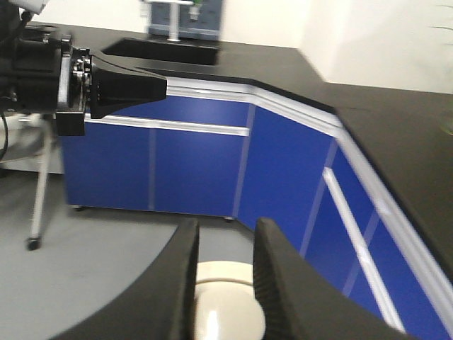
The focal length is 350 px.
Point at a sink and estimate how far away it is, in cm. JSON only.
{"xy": [163, 48], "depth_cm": 177.7}
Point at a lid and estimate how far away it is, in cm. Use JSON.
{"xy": [225, 312], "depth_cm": 9.3}
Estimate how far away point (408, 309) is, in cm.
63.4
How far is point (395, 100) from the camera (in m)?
1.216
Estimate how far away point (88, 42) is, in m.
1.638
